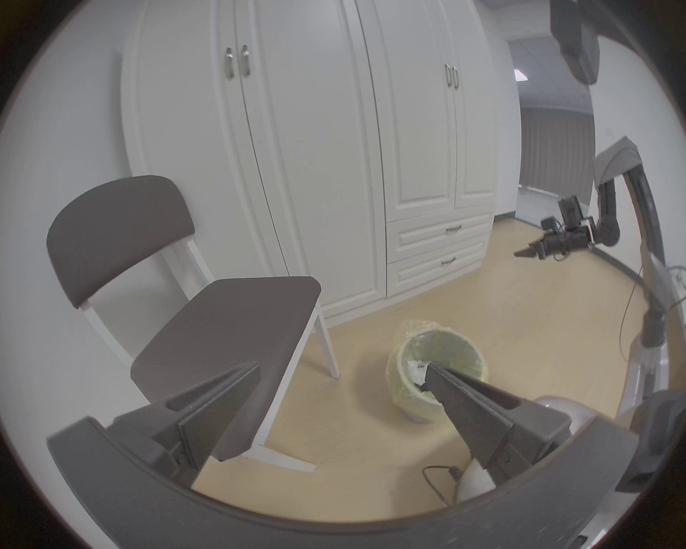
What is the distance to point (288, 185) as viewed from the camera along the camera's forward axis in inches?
20.21

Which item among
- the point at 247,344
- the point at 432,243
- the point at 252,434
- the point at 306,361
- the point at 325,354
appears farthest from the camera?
the point at 432,243

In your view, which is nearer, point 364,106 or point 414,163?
point 364,106

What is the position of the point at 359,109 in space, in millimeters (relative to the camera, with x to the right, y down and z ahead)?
(55, -522, 456)

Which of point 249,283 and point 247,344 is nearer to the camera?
point 247,344

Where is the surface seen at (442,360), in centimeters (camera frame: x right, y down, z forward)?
(31.3, 26.3, 50.1)

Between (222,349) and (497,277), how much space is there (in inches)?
55.15

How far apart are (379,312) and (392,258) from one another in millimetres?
296

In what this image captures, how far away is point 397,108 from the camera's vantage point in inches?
18.99

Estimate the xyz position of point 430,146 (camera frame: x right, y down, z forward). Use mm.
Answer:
(346, -504, 589)

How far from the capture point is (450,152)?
0.624m

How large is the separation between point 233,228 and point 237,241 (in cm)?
4.5

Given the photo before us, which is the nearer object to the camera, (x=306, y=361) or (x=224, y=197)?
(x=224, y=197)

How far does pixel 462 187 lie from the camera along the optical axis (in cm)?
72.7

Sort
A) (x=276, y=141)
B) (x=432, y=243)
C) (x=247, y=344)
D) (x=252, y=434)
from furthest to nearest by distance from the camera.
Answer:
(x=432, y=243) → (x=276, y=141) → (x=247, y=344) → (x=252, y=434)

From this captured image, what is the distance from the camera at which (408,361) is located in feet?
1.698

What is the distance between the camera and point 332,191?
1.861 ft

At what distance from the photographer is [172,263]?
18.97 inches

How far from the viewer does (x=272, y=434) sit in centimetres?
47.4

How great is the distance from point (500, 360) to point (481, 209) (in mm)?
766

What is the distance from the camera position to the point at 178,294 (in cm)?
67.4

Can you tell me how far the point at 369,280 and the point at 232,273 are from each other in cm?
54.7

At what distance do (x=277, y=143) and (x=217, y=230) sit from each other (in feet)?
1.041
